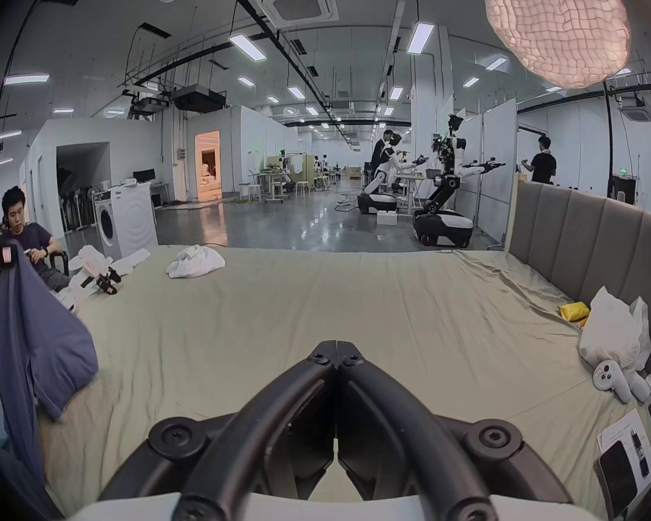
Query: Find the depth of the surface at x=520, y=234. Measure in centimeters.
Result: 75.7 centimeters.
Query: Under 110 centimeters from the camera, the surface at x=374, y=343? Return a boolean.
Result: True
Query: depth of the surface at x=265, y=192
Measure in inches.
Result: 245.2 inches.
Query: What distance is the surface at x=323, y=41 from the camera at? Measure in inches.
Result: 167.5 inches.
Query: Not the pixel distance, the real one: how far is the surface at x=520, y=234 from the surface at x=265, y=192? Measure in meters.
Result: 6.310 meters.
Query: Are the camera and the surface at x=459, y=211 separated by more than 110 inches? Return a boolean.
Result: True
